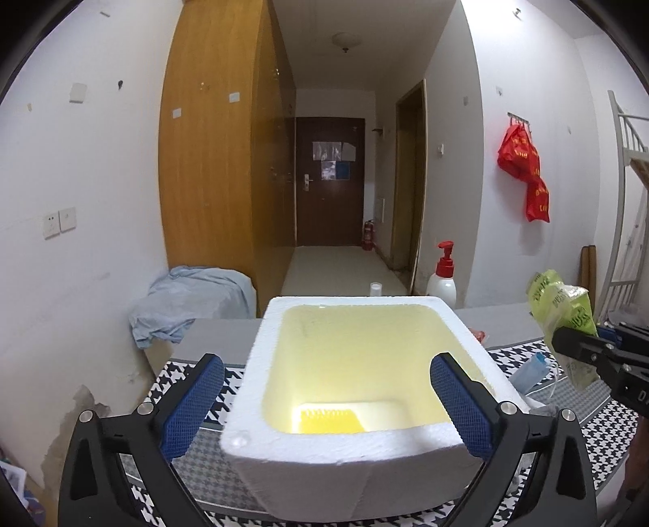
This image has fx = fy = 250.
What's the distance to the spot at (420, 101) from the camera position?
178.0 cm
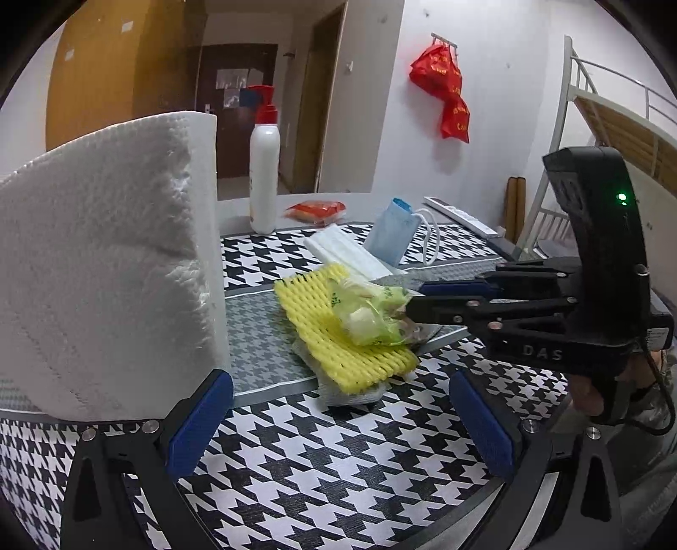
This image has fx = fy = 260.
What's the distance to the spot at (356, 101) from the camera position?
130.6 cm
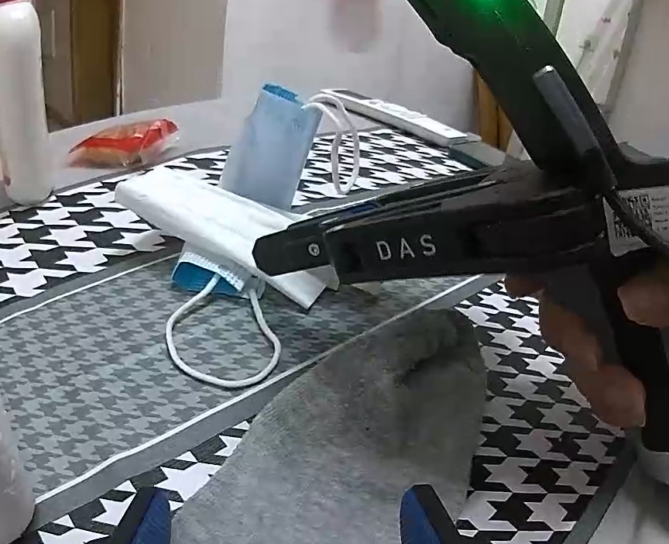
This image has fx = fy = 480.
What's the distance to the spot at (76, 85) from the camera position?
230.6 cm
